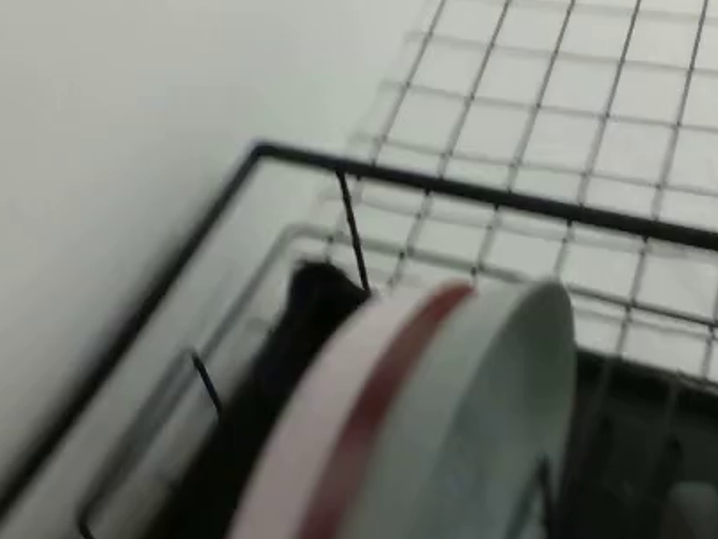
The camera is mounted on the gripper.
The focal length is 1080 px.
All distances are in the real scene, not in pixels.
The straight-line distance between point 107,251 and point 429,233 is 238 mm.
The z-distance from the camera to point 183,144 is 460 mm.
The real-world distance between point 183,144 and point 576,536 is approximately 238 mm.
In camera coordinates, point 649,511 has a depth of 469 mm.
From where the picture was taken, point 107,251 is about 425 mm away.
